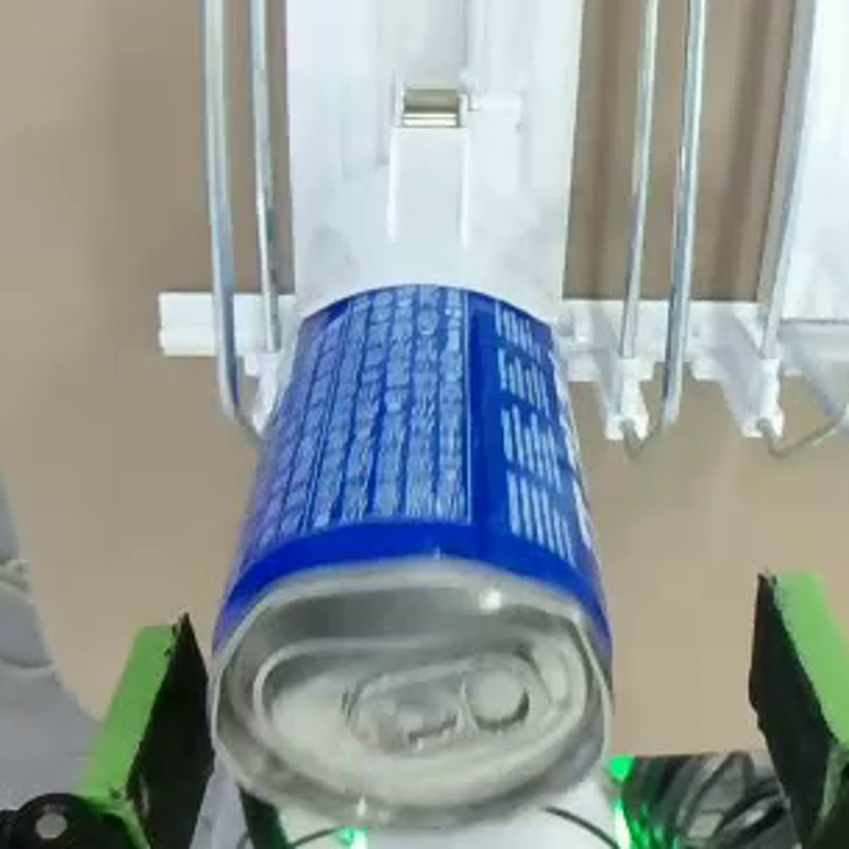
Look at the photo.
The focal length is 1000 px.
Tell me how wide the can is. The physical width of the can comes out to 4.5 centimetres.
From where this photo was taken, how far away is the can? The can has a depth from the camera of 11.4 centimetres.
